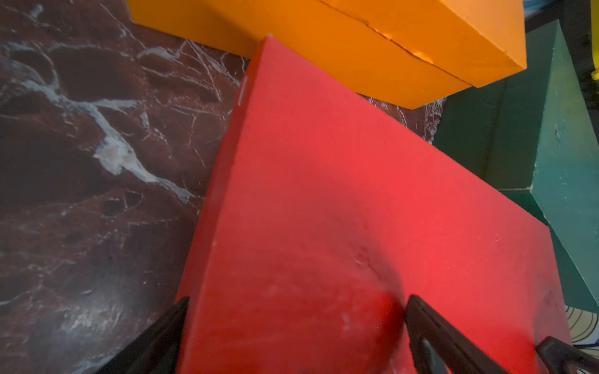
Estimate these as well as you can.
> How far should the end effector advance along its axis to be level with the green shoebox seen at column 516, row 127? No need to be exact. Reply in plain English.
Depth-wise, along the approach, the green shoebox seen at column 516, row 127 lies in front of the fingers by 18 centimetres.
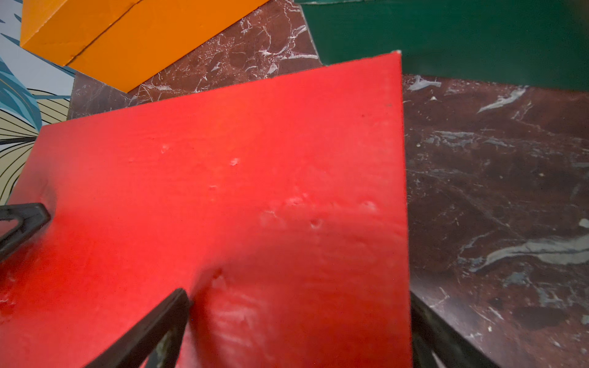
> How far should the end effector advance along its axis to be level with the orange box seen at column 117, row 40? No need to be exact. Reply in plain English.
Depth-wise, along the approach, the orange box seen at column 117, row 40 lies in front of the fingers by 26 centimetres.
